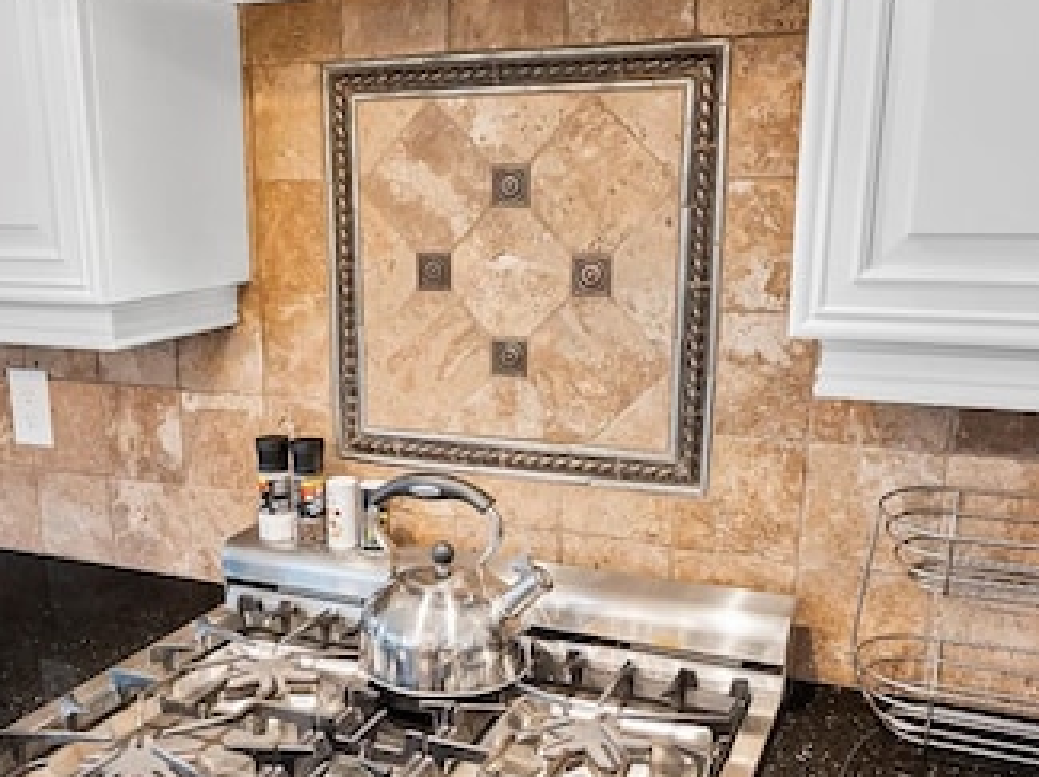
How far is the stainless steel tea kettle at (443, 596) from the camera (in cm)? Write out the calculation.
Opposite edges: (449, 476), (449, 700)
Real size ≈ 24.6 cm
Size in pixels = 700 − 476 = 224 px
Focal length ≈ 1200 px
Distance from the camera = focal length × real size / size in pixels = 1200 × 24.6 / 224 = 131.8 cm
